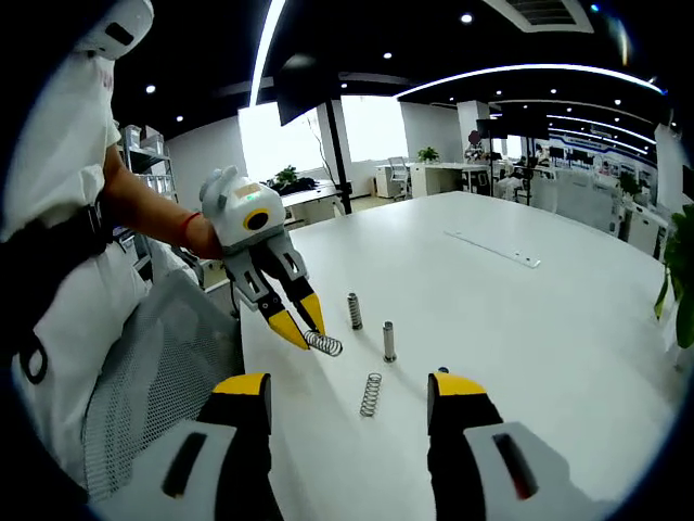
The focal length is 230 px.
Query: How far off is point x=222, y=241 from whoever took this picture?
(a) 0.20 metres (b) 0.40 metres
Result: a
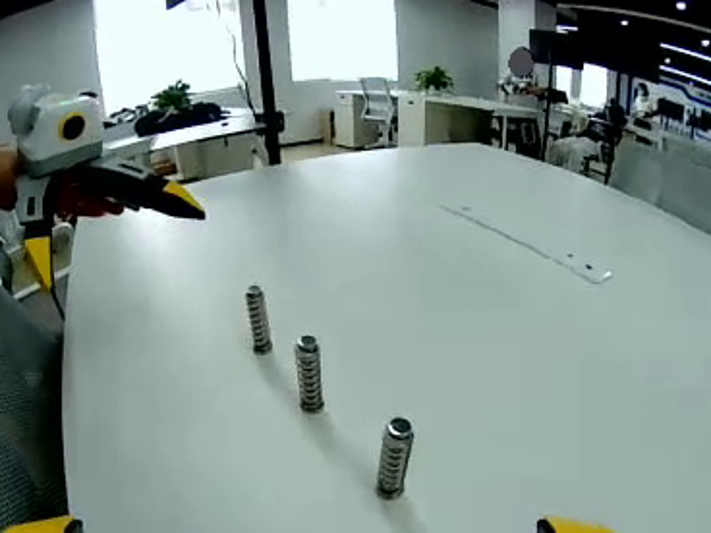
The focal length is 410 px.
Query: How far off is point x=377, y=124 from whoever took this picture?
(a) 2.51 metres (b) 4.81 metres
Result: b
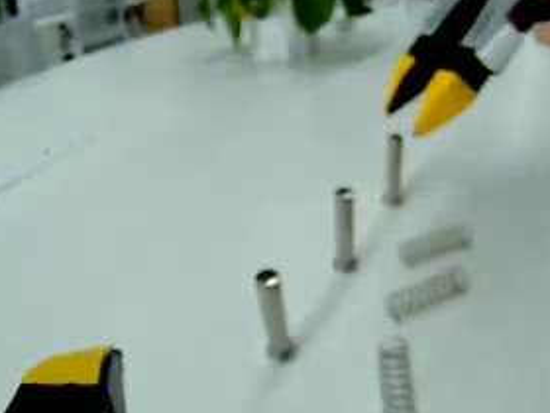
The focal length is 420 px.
Query: How far off is point x=484, y=394 from whoever took this picture?
(a) 0.07 metres (b) 0.28 metres (c) 0.11 metres (d) 0.18 metres
Result: d
